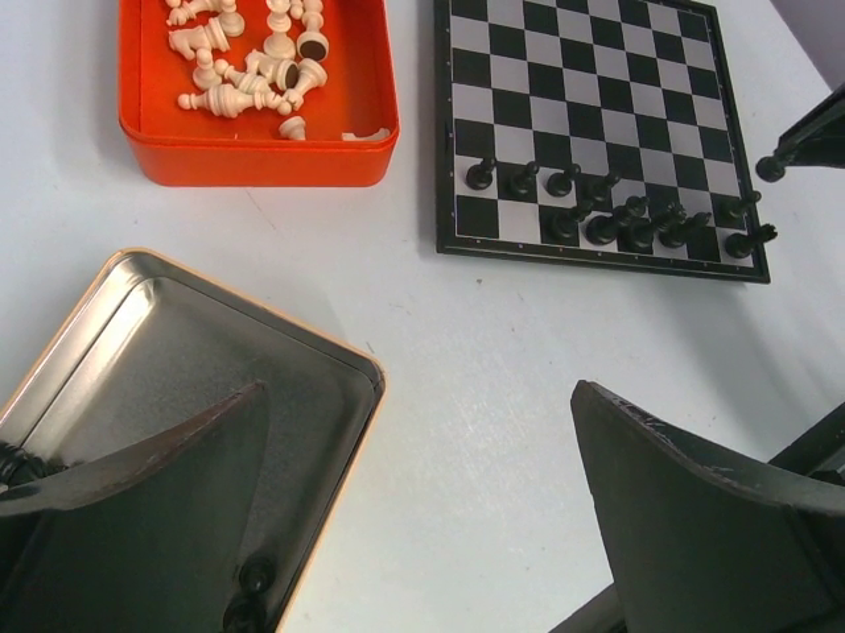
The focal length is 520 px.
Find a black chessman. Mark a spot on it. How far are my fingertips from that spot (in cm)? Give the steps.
Where the fingertips would meet: pixel (420, 381), depth ≈ 14.9 cm
Black chessman: pixel (602, 230), depth ≈ 41.8 cm
Forward = object depth - fingertip depth = 41.8 - 14.9 = 26.9 cm
Right of the fingertips ≈ 14.5 cm
Down from the fingertips ≈ -9.1 cm
Distance = sqrt(forward^2 + right^2 + down^2) = sqrt(26.9^2 + 14.5^2 + (-9.1)^2) = 31.9 cm
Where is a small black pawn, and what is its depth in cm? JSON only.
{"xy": [741, 244], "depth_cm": 45.7}
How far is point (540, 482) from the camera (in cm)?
38.4
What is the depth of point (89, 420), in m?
0.317
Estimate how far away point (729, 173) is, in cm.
48.8
